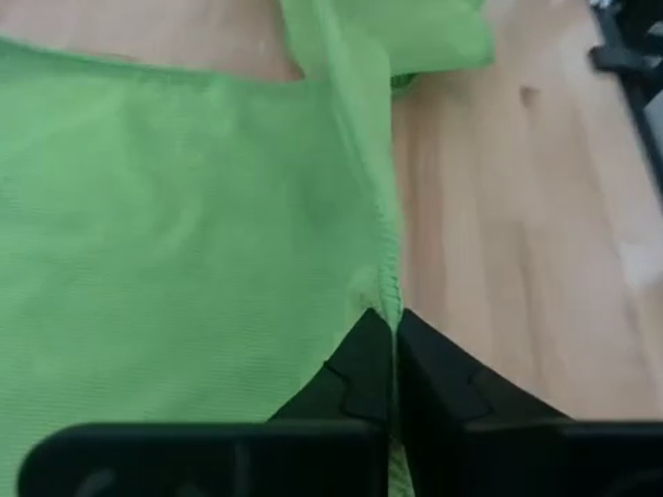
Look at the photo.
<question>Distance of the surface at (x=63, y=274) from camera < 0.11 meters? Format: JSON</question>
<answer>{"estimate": false}</answer>
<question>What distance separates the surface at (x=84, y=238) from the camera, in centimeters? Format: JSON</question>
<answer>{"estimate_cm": 24.3}</answer>
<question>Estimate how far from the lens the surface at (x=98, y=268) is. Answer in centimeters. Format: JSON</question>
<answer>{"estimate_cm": 23.6}</answer>
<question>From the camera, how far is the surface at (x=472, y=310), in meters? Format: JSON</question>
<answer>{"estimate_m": 0.250}</answer>
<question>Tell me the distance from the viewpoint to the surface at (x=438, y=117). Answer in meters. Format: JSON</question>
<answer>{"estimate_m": 0.323}</answer>
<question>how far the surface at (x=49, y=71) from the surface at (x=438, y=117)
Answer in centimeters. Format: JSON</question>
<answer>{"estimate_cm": 26.1}</answer>
